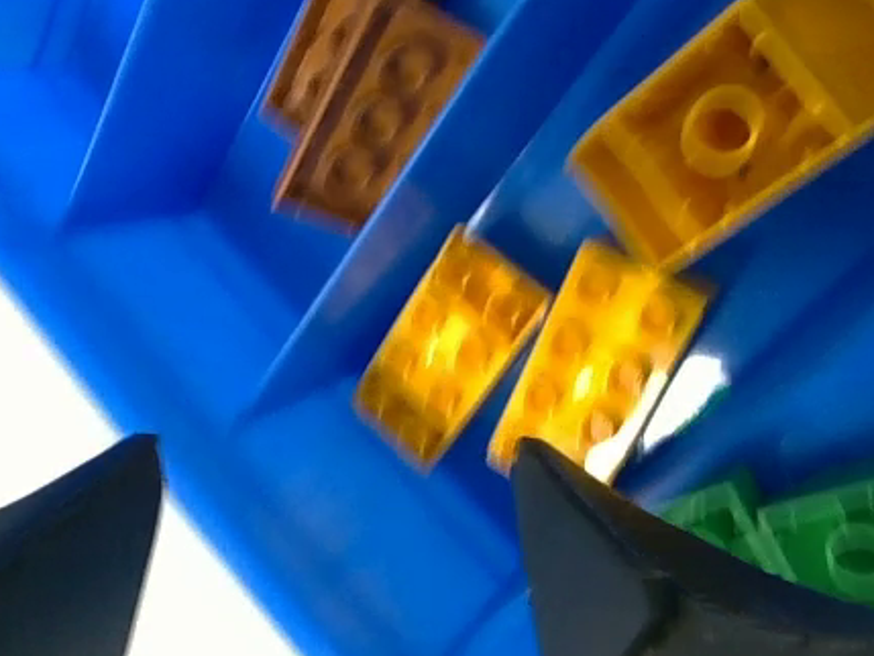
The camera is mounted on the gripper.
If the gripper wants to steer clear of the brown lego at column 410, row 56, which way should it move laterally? left
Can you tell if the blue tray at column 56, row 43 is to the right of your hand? No.
